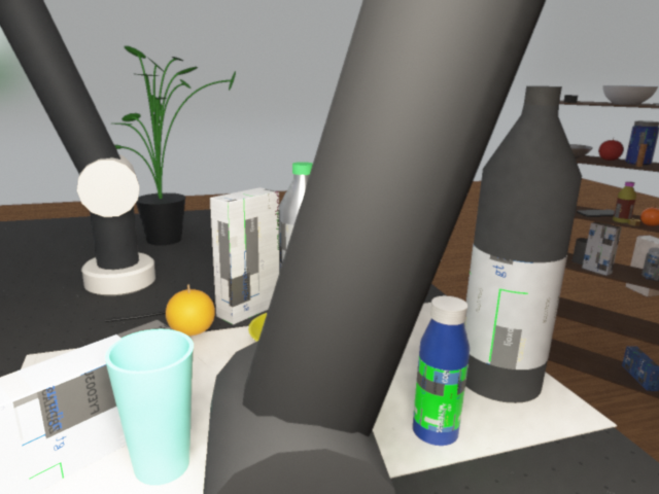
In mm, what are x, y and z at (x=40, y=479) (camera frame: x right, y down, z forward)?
(-232, 186, 394)

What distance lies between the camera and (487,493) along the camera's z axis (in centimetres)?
42.0

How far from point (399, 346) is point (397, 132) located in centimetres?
11.2

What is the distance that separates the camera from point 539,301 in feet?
1.63

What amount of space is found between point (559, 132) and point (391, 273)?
30.8 centimetres

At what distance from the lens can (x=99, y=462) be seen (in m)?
0.43

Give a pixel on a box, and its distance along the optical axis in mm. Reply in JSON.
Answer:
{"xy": [41, 421], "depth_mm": 383}

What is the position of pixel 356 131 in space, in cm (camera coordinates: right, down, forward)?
(1.2, -5.4, 23.5)

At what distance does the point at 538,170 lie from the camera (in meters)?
0.46

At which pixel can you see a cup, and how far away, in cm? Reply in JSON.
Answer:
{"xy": [153, 401], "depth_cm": 37.4}

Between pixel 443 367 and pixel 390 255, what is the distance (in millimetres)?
235

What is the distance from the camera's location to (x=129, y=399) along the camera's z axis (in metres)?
0.37

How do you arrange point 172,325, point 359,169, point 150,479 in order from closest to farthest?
1. point 359,169
2. point 150,479
3. point 172,325

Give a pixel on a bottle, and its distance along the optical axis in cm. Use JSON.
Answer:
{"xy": [442, 373], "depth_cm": 44.4}

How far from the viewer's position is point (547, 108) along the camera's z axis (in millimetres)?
467

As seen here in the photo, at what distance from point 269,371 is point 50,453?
0.25 metres

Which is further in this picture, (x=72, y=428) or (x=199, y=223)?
(x=199, y=223)

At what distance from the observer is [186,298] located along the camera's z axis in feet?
2.04

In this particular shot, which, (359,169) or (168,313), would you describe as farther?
(168,313)

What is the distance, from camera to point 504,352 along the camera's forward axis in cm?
51.8
